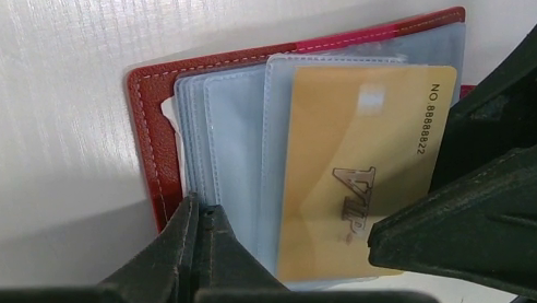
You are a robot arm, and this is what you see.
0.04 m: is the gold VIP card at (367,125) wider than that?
yes
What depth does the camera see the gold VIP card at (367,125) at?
around 13.8 cm
